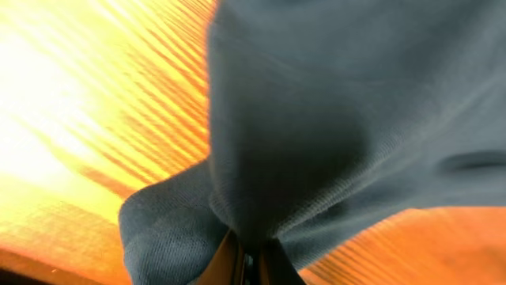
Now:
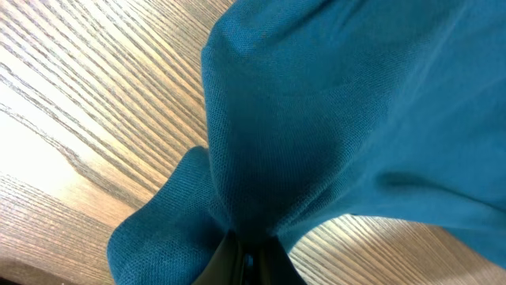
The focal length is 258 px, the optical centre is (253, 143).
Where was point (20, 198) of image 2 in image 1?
out of view
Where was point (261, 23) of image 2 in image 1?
out of view
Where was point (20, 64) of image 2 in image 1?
out of view
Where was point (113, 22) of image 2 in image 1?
out of view
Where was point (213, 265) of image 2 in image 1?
on the gripper
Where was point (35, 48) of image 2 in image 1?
out of view
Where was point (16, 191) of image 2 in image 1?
out of view
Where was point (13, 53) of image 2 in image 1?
out of view
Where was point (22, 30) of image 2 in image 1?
out of view
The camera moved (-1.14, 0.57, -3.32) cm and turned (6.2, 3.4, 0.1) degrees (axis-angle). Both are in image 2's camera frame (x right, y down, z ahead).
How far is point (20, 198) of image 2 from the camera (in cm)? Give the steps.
In image 1: out of view, so can't triangulate
Estimated depth ≈ 19.4 cm
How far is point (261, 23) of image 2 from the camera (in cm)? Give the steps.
In image 1: out of view, so can't triangulate
Estimated depth ≈ 18.1 cm
